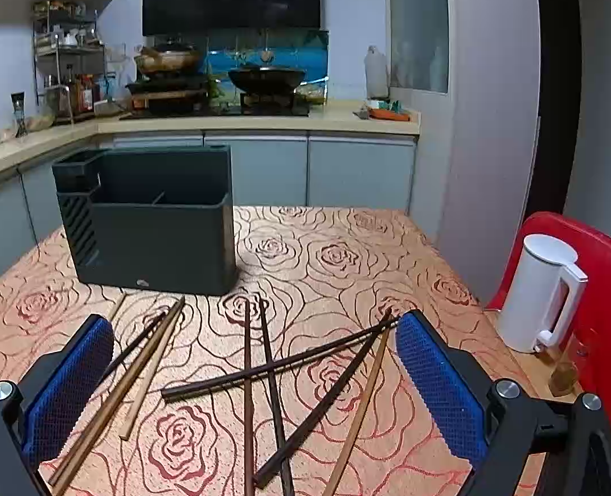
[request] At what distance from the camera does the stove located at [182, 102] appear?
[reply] Around 126.2 cm
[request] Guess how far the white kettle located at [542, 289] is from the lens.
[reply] Around 57.5 cm
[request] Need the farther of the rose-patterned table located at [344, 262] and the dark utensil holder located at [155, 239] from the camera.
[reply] The rose-patterned table
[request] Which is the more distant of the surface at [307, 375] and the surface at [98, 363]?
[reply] The surface at [307, 375]
